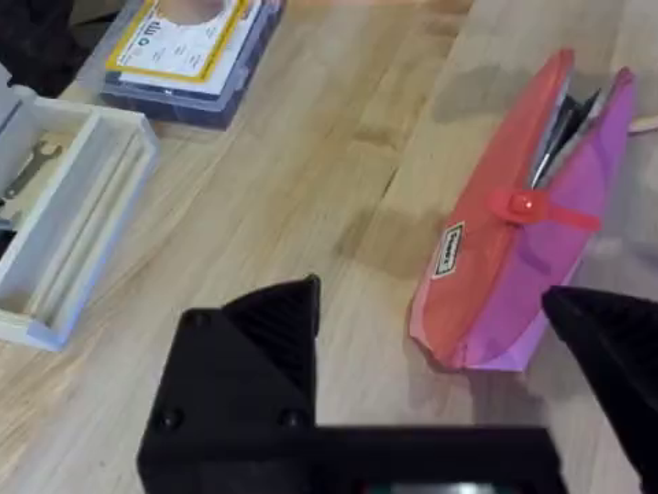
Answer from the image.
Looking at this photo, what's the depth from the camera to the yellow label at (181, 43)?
approximately 43.2 centimeters
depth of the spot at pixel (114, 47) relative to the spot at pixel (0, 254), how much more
approximately 6.6 centimeters
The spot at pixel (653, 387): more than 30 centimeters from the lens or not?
no
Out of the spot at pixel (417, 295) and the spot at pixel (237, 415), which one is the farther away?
the spot at pixel (417, 295)
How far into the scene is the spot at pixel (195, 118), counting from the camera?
approximately 42.4 centimeters
